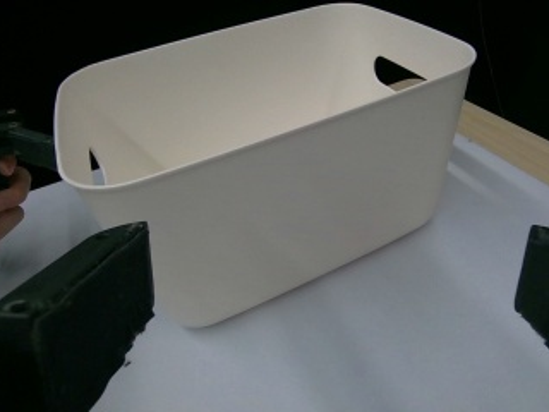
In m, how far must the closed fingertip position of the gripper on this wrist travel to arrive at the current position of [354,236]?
0.165

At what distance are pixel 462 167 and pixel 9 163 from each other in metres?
0.390

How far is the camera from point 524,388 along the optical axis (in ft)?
0.695

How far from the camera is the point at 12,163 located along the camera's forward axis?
28.5cm

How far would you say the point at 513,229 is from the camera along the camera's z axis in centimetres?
29.8

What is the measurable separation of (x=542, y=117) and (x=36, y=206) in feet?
4.460

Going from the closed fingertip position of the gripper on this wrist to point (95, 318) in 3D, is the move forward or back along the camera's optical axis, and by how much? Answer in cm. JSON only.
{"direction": "back", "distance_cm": 4.8}

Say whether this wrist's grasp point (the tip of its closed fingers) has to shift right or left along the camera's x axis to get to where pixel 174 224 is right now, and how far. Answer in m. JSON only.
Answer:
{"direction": "left", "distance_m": 0.068}

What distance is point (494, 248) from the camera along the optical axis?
0.287 meters

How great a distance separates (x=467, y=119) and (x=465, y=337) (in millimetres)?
321

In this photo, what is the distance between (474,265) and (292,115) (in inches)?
8.92

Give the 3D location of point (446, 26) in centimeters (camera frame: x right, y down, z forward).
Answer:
(50.5, -52.5, 105.8)

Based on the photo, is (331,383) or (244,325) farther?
(244,325)

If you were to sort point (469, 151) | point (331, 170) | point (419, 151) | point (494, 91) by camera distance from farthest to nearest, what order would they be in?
point (494, 91) > point (469, 151) > point (419, 151) > point (331, 170)

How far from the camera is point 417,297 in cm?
26.7

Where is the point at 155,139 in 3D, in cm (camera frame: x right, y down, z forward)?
(-10.9, -6.1, 35.0)

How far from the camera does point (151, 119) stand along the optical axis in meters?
0.338

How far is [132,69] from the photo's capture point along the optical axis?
0.308 metres

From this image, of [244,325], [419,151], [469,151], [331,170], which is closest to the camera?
[331,170]

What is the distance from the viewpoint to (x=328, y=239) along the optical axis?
259 millimetres

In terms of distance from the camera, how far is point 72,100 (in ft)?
0.927

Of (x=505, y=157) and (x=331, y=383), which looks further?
(x=505, y=157)

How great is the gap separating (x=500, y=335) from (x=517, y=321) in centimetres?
1.7

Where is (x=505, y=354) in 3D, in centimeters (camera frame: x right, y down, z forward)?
(14.7, 9.5, 22.7)

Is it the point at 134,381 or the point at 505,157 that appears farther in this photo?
the point at 505,157

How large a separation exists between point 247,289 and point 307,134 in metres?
0.118

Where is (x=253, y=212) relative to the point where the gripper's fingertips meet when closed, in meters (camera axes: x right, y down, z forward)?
(-0.027, -0.005, 0.102)
